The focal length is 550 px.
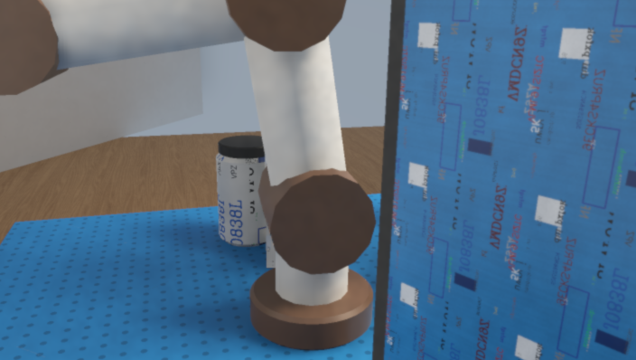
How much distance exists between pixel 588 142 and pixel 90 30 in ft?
1.31

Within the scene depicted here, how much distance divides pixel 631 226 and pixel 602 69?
0.189 ft

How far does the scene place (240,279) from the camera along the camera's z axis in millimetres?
650

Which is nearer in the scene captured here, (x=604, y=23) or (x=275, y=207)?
(x=604, y=23)

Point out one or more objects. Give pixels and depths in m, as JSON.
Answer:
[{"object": "jar", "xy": [240, 190], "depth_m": 0.708}]

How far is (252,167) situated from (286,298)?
218 mm

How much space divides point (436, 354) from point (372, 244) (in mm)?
475

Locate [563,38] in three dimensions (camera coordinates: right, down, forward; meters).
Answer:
(0.091, -0.052, 0.201)

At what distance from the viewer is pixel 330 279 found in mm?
523

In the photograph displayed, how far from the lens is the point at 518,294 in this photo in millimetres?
235

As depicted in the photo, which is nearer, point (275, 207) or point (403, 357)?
point (403, 357)

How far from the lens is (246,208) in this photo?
0.71 meters

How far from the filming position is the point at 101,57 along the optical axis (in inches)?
18.87

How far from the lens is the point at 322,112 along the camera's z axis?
0.48m

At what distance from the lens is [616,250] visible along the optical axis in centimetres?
20.2

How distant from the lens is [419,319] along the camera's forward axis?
280 millimetres

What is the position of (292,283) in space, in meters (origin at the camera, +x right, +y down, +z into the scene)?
(-0.025, 0.100, 0.525)
